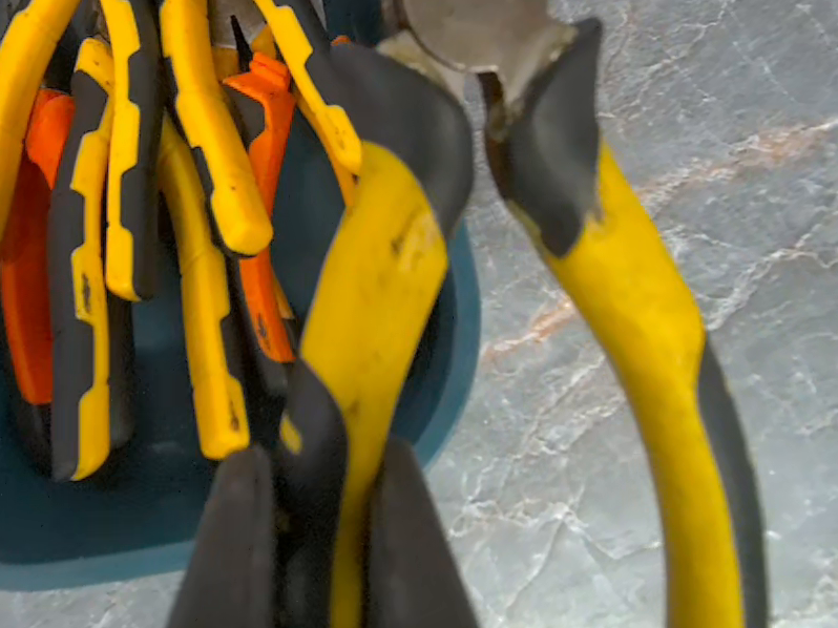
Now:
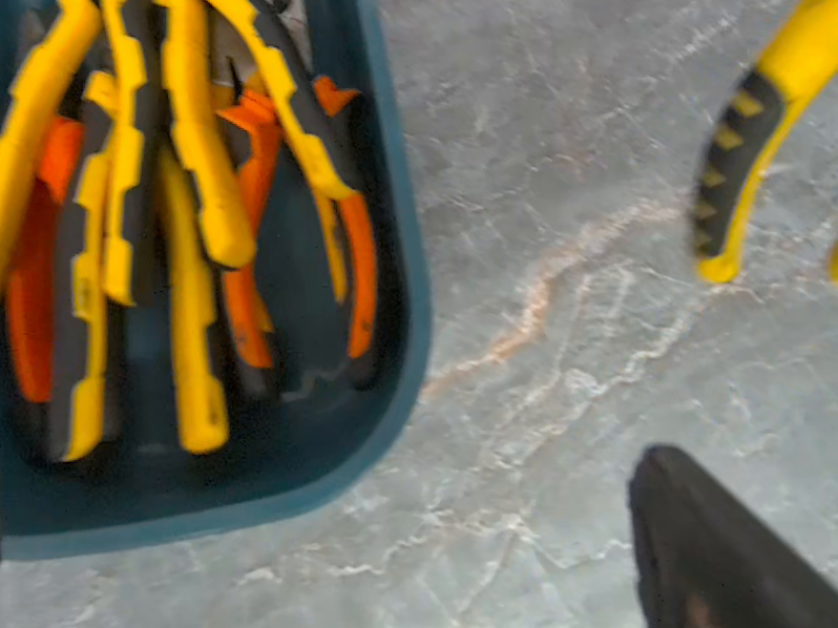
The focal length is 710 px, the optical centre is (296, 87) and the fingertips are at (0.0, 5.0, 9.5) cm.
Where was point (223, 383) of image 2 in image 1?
[242, 383]
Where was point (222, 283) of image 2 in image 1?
[237, 270]
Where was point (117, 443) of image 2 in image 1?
[128, 445]
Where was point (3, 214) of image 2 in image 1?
out of view
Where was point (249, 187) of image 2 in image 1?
[262, 164]
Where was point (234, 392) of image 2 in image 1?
[255, 389]
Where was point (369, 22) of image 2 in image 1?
out of view
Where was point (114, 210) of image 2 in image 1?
[114, 195]
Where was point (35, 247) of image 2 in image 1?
[27, 236]
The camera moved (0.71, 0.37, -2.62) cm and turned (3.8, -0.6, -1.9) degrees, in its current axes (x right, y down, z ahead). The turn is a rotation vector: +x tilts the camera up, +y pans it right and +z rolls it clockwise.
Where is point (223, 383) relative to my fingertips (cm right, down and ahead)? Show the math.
Same point in image 1: (242, 383)
Lens distortion: small
Without the rotation = (242, 383) rotated by (-3.8, 0.6, 1.9) degrees = (237, 438)
Parallax in y = 438 - 383 = 55 px
Pixels from centre = 438 - 87 = 351 px
Depth = (focal length * move down - pixels from centre * move ahead) / parallax = (710 * 0.37 - 351 * (-2.62)) / 55 = (262.7 - (-919.62)) / 55 = 1182.32 / 55 = 21.5 cm
Right of the camera: about -2.2 cm
Down from the camera: about 8.4 cm
From the fingertips = (right, down, depth) - fingertips = (-2.2, 8.4, 21.5) - (0.0, 5.0, 9.5) = (-2.2, 3.4, 12.0) cm
Between the fingers? no
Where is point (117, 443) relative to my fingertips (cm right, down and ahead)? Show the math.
Same point in image 1: (128, 445)
Lens distortion: small
Without the rotation = (128, 445) rotated by (-3.8, 0.6, 1.9) degrees = (117, 499)
Parallax in y = 499 - 443 = 56 px
Pixels from centre = 499 - 87 = 412 px
Depth = (focal length * move down - pixels from centre * move ahead) / parallax = (710 * 0.37 - 412 * (-2.62)) / 56 = (262.7 - (-1079.44)) / 56 = 1342.14 / 56 = 24.0 cm
Right of the camera: about -6.1 cm
Down from the camera: about 11.3 cm
From the fingertips = (right, down, depth) - fingertips = (-6.1, 11.3, 24.0) - (0.0, 5.0, 9.5) = (-6.1, 6.3, 14.5) cm
Between the fingers? no
